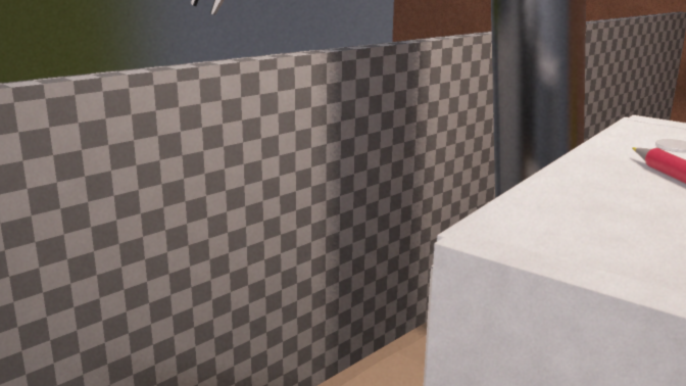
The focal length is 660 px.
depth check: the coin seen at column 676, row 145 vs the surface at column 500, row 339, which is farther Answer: the coin seen at column 676, row 145
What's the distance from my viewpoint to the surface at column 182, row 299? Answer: 63.9 cm
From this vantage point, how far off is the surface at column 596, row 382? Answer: 22.0 cm
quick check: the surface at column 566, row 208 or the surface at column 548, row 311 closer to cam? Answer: the surface at column 548, row 311
